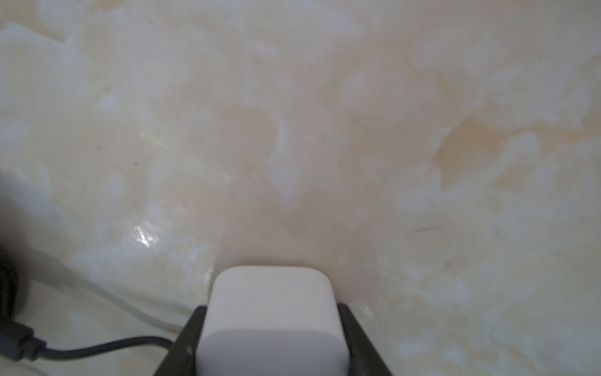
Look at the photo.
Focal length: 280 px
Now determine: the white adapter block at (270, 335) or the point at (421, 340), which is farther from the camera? The point at (421, 340) is further away.
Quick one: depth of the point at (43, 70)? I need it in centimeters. Roughly 7.5 centimeters.
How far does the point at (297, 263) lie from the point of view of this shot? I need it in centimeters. 9.4 centimeters, roughly.
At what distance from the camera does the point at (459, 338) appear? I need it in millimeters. Its depth is about 102 millimeters.
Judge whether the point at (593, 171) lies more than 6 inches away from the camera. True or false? False
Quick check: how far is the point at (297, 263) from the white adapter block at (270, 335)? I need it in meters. About 0.026 meters apart.
